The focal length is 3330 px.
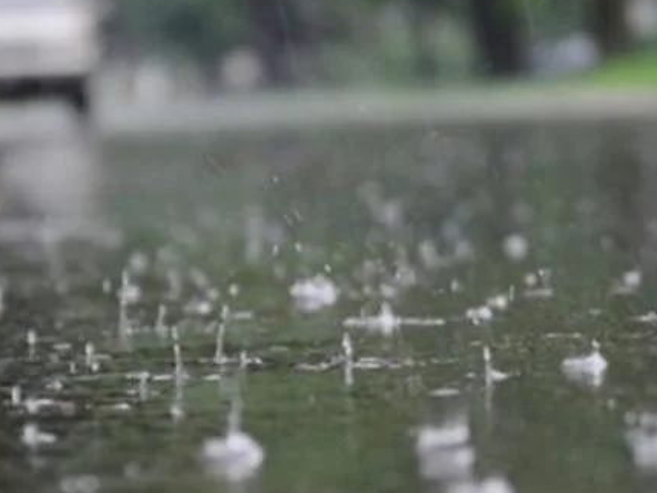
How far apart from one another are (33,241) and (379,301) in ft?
18.9

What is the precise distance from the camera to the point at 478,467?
7.03m

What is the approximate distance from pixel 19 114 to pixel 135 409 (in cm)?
4953

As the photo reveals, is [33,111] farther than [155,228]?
Yes

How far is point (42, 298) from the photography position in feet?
43.1

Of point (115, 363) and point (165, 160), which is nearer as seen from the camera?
point (115, 363)

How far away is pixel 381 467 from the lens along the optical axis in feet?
23.2

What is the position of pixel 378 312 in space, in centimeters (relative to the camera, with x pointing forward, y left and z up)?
(1152, -17, -23)

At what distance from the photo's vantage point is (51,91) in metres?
43.0

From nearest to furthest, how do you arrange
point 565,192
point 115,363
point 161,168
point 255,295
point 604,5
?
point 115,363 → point 255,295 → point 565,192 → point 161,168 → point 604,5

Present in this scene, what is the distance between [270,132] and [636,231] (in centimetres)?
2107

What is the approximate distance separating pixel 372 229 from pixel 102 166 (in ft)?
38.5

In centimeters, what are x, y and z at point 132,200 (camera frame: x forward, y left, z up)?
(2185, 128, 30)

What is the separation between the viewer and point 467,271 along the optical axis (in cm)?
1365

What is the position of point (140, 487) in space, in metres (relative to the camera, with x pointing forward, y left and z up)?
(6.92, 0.39, -0.50)

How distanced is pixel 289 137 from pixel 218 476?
2752 centimetres

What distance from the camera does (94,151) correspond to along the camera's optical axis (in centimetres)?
3317

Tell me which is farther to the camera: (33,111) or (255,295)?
(33,111)

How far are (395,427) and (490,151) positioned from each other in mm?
20616

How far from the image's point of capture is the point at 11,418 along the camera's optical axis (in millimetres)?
8355

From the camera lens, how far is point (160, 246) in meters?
16.5

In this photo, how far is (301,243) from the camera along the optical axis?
53.2 ft

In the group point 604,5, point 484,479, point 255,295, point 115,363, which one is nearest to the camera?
point 484,479
